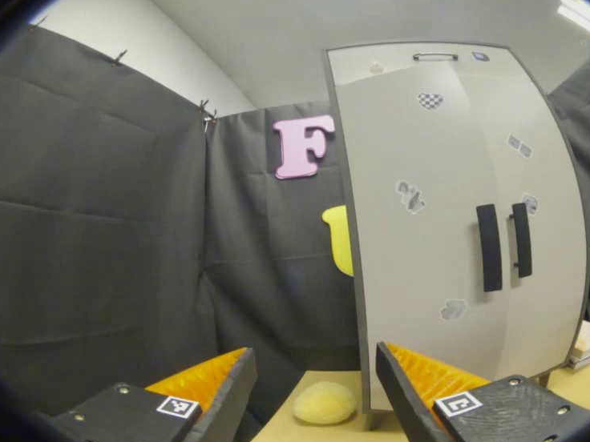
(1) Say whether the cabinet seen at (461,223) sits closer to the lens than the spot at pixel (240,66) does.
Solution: yes
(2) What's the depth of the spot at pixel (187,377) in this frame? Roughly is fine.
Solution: Looks like 9 centimeters.
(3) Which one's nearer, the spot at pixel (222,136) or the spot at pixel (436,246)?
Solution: The spot at pixel (436,246), I think.
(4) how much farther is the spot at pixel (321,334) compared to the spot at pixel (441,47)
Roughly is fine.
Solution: The gap is 33 centimeters.
